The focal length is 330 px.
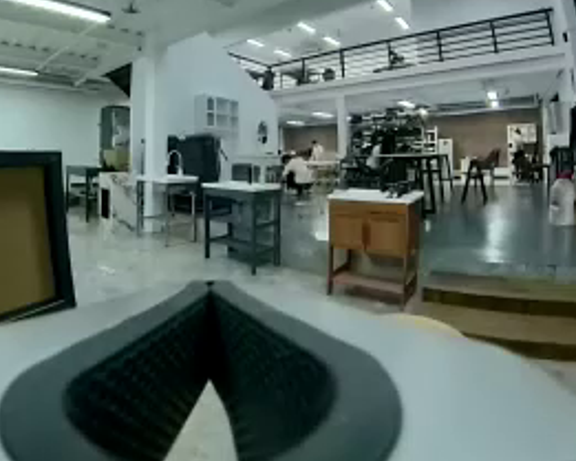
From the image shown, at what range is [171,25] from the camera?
140.04 inches

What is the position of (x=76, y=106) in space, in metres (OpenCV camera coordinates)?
(-3.798, -2.045, 4.913)

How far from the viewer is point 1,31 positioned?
9.770 feet

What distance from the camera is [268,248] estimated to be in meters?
3.338

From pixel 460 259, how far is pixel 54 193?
2.909 meters

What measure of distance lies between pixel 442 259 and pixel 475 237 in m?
0.805

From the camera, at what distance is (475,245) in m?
2.960

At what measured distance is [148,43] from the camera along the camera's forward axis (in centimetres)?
387.1

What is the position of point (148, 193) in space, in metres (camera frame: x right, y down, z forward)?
(-1.845, -0.436, 4.241)

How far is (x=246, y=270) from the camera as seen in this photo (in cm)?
327.5

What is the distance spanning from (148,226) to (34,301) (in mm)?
4569

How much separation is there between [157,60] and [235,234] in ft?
8.601

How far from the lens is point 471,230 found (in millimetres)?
3467

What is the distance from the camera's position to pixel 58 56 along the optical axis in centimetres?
405.4

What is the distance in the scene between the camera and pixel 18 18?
8.238ft

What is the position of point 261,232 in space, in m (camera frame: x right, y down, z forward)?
(-0.263, 0.026, 3.469)

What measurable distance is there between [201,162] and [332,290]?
2491mm

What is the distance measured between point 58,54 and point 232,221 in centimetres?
374.9
